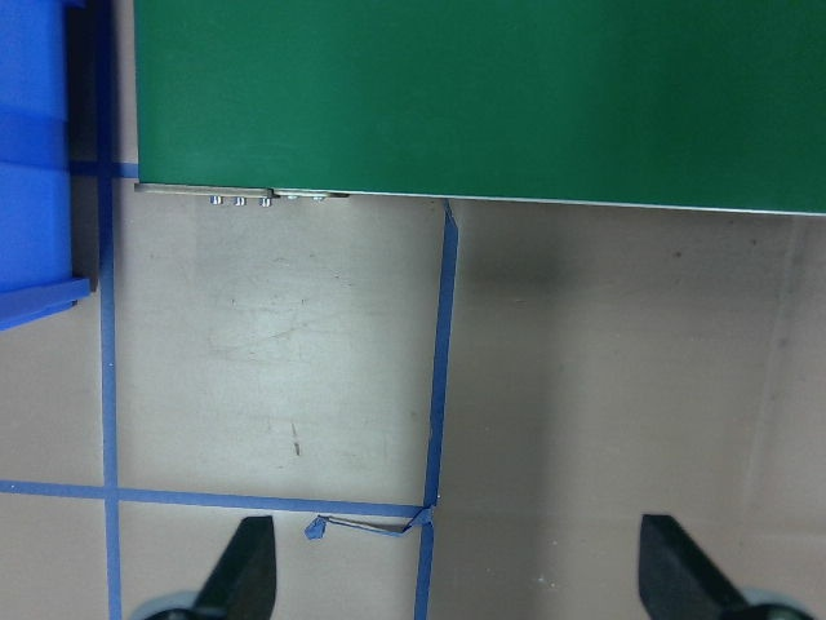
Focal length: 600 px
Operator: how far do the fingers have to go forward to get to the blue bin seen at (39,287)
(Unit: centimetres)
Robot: 21.3
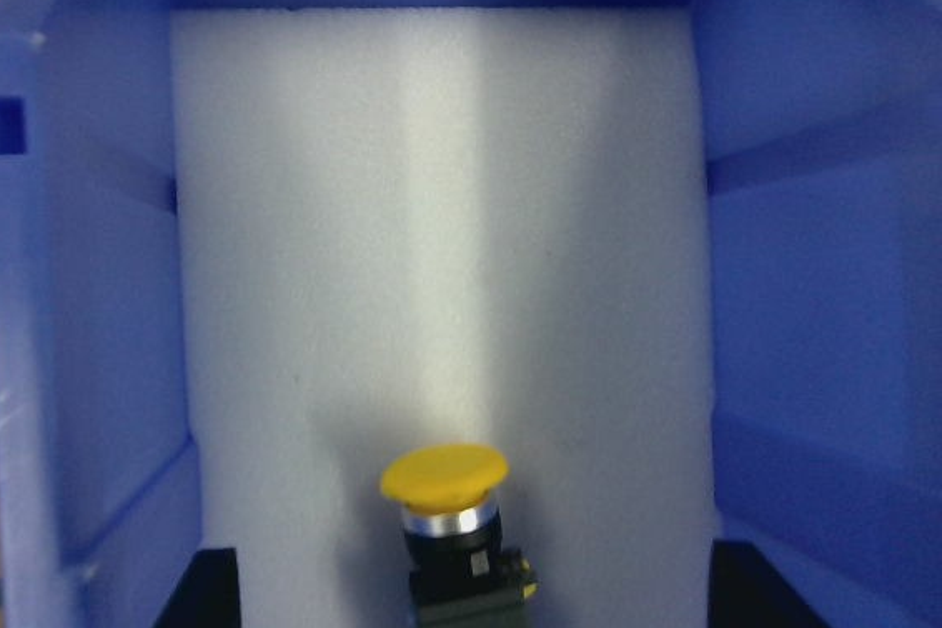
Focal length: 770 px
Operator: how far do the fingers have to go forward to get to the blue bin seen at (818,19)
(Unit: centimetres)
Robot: 5.3
